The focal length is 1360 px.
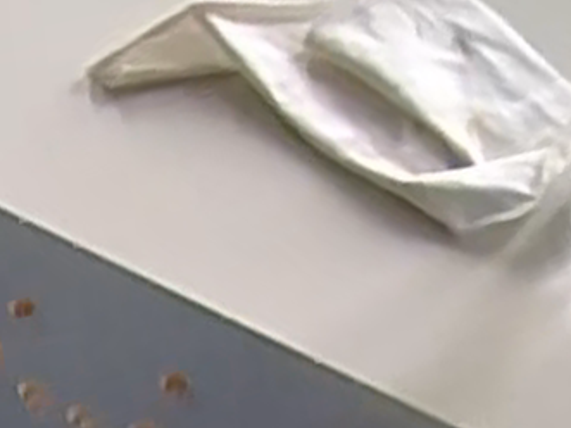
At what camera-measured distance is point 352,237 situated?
551 millimetres

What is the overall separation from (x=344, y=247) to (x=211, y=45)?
11.7 centimetres

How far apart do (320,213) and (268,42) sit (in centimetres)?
9.3

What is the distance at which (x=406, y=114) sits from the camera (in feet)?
1.919

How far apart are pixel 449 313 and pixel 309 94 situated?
4.77 inches

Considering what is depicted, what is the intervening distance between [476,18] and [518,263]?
0.449ft

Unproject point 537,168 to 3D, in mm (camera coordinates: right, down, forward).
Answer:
(103, -19, 557)

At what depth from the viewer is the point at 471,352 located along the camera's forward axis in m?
0.519

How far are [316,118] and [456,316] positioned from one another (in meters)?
0.110

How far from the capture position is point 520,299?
540mm

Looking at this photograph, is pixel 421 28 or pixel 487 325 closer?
pixel 487 325

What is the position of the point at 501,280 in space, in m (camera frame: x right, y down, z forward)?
(0.087, 0.027, 0.546)

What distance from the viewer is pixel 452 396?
1.635 feet

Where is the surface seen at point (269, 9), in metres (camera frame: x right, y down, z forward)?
(-0.007, -0.091, 0.610)

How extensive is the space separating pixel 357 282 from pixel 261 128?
8.9 centimetres

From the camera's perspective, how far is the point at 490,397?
0.502m

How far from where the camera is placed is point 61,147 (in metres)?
0.590

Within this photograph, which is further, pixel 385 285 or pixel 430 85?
pixel 430 85

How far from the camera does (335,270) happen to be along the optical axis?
537 millimetres

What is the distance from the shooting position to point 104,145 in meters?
0.588

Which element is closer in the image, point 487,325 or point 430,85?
point 487,325
